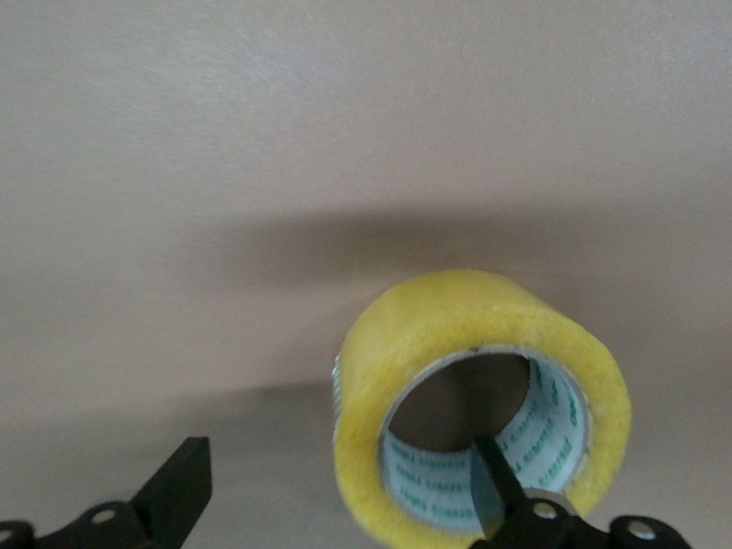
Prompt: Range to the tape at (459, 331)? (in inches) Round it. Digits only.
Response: 5

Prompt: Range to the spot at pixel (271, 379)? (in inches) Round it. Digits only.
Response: 7

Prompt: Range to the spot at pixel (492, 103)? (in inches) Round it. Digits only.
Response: 6

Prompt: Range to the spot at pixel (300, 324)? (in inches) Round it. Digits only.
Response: 7

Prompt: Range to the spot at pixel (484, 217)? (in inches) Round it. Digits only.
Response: 7

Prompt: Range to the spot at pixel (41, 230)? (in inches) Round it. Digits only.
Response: 6

